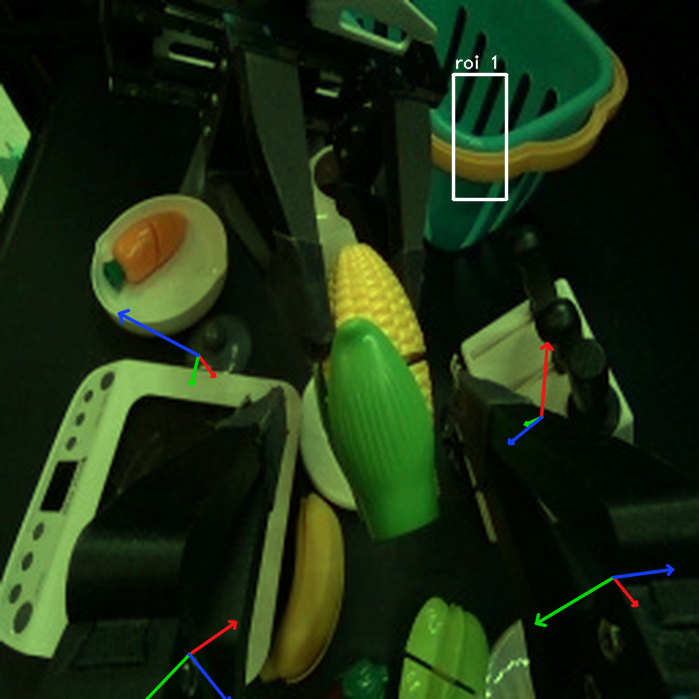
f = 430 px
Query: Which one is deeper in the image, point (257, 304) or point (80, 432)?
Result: point (257, 304)
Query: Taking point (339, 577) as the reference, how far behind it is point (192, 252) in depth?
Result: 132 millimetres
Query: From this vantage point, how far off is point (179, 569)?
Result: 70 millimetres
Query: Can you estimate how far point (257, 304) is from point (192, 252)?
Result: 76 millimetres
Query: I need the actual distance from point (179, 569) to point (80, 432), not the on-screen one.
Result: 301 millimetres
